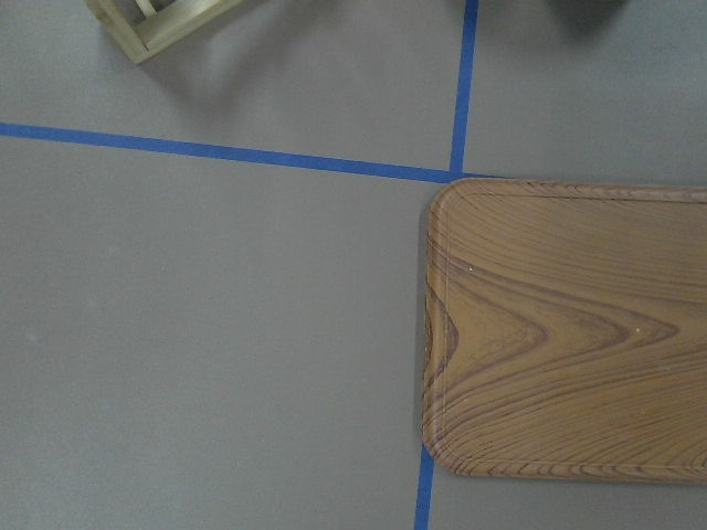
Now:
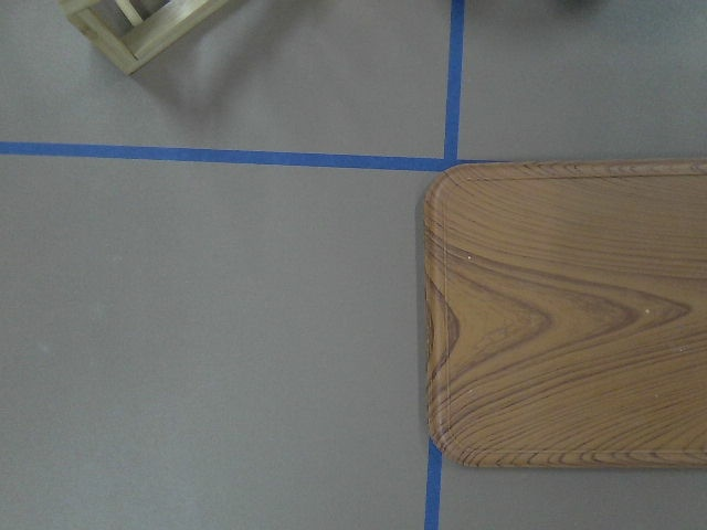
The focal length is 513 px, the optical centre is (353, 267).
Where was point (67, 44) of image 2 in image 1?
[76, 29]
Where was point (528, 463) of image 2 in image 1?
[519, 473]
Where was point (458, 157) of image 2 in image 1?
[464, 170]
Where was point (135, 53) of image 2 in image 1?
[146, 44]
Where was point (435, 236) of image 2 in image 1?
[438, 246]
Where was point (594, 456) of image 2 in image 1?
[583, 469]
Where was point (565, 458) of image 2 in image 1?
[554, 470]
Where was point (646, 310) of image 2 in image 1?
[637, 329]
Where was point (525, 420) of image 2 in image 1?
[517, 430]
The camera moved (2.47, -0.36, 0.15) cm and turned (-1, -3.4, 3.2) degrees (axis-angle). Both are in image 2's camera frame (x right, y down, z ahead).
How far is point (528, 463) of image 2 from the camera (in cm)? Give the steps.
In image 1: (519, 473)
Lens distortion: small
Without the rotation = (519, 473) rotated by (1, 3.4, -3.2) degrees = (563, 457)
Shift in x = 563 - 528 = 35 px
Pixels from centre = 563 - 353 = 210 px
Depth = (focal length * move right - pixels from centre * move ahead) / shift = (513 * 2.47 - 210 * 0.15) / 35 = (1267.11 - 31.5) / 35 = 1235.61 / 35 = 35.3 cm
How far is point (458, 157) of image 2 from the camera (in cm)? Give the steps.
In image 1: (464, 170)
Lens distortion: small
Without the rotation = (464, 170) rotated by (1, 3.4, -3.2) degrees = (491, 152)
Shift in x = 491 - 458 = 33 px
Pixels from centre = 491 - 353 = 138 px
Depth = (focal length * move right - pixels from centre * move ahead) / shift = (513 * 2.47 - 138 * 0.15) / 33 = (1267.11 - 20.7) / 33 = 1246.41 / 33 = 37.8 cm
